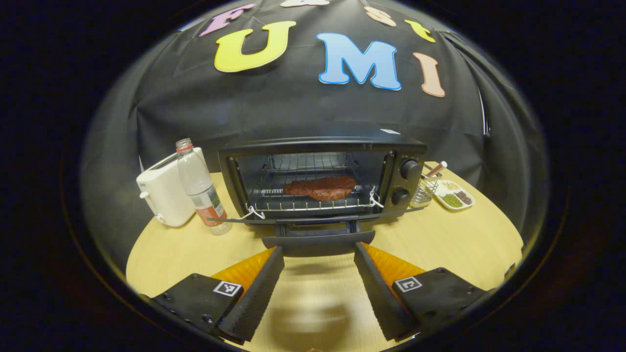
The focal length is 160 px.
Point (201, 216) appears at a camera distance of 0.248 meters.
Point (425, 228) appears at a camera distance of 0.258 meters.
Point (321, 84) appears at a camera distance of 0.487 meters.
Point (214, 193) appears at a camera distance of 0.261 meters.
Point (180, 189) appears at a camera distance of 0.302 meters.
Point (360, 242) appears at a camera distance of 0.139 meters.
